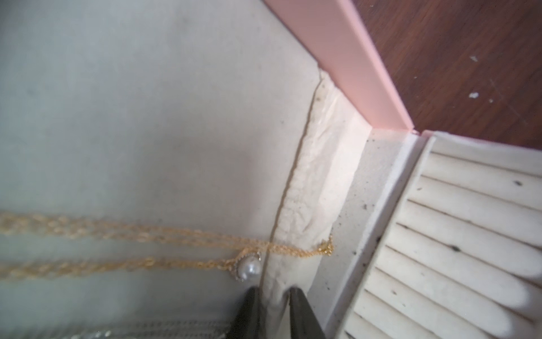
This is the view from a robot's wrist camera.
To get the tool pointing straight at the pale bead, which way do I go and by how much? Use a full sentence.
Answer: To line the gripper up with the pale bead, it should move 0.010 m left and 0.019 m up.
